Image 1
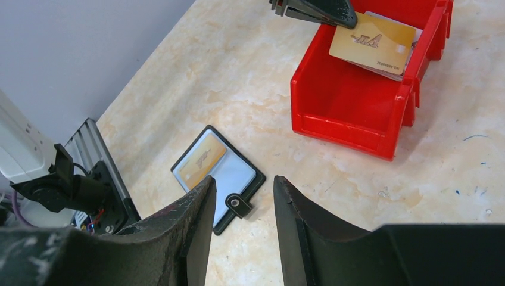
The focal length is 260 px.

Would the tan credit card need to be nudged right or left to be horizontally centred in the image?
Left

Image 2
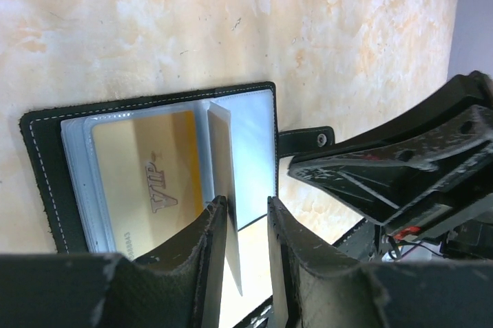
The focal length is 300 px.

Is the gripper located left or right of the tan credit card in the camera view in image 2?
Right

